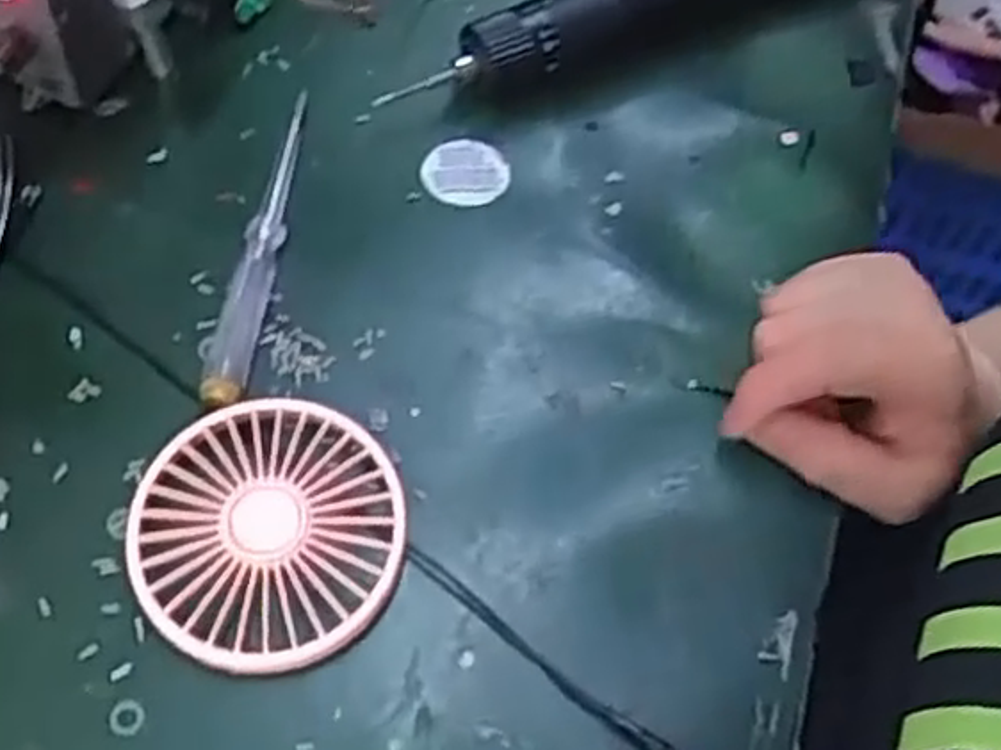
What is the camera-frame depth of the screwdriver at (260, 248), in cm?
44.7
